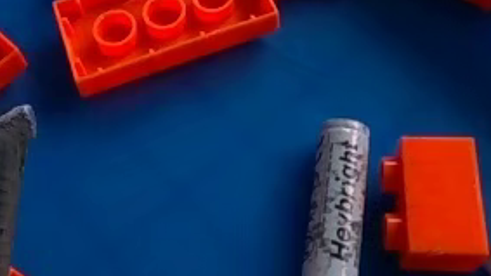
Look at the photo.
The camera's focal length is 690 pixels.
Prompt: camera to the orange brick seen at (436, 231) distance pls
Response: I'd estimate 15.4 cm.

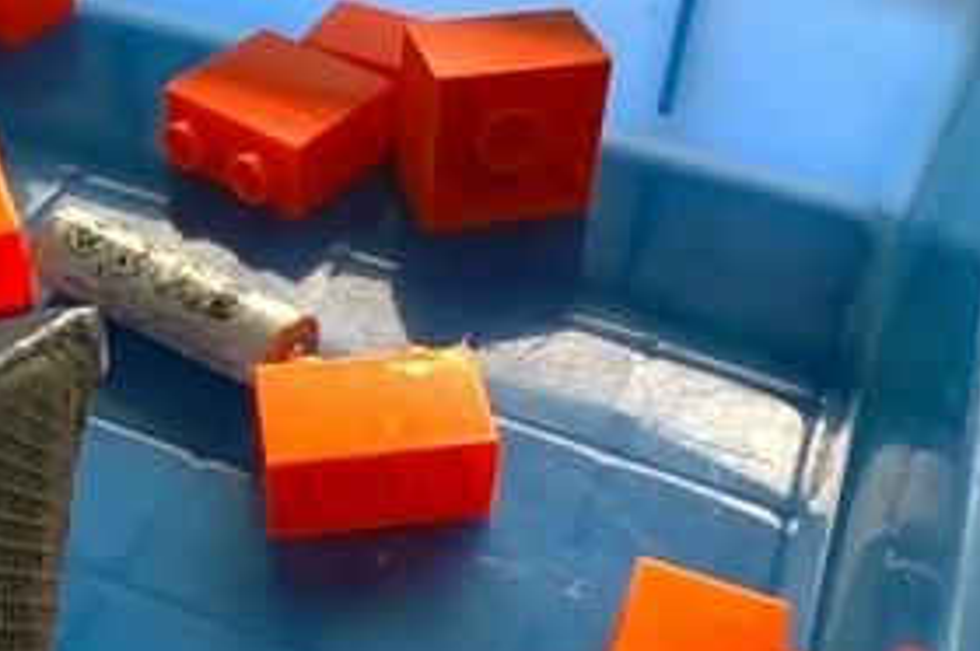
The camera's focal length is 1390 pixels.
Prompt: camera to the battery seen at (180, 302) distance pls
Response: I'd estimate 22.2 cm.

